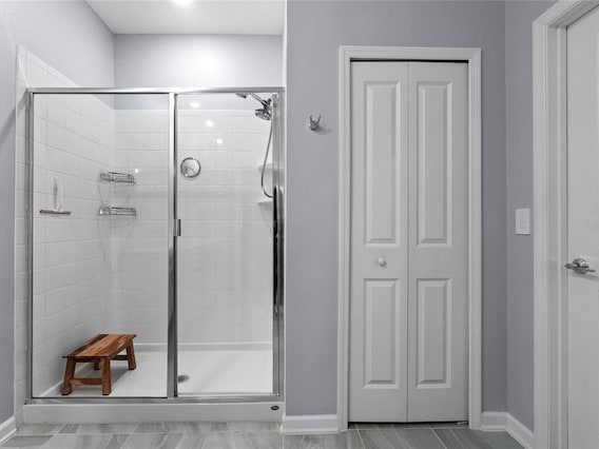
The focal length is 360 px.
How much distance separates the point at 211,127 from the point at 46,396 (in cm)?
182

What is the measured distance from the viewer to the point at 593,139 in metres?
1.57

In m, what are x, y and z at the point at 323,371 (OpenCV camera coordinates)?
(0.13, 0.80, 1.98)

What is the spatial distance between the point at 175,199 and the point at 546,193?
191 centimetres

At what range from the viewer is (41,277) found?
2.06 metres

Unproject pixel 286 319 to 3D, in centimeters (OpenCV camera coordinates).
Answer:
(-7, 52, 198)

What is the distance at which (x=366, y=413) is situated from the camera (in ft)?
6.61

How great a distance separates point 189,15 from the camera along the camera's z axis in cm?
282

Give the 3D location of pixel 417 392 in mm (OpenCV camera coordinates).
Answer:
(641, 922, 2026)

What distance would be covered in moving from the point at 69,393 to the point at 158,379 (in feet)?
1.65

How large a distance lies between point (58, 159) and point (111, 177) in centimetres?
31

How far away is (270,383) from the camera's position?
2118 mm

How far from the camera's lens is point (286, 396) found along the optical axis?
1.98 meters

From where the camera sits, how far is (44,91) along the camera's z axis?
2035 millimetres

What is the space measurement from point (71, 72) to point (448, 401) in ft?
10.3

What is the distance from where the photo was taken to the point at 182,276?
2.15 metres

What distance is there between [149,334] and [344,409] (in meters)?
1.23

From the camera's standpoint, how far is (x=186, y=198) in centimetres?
214
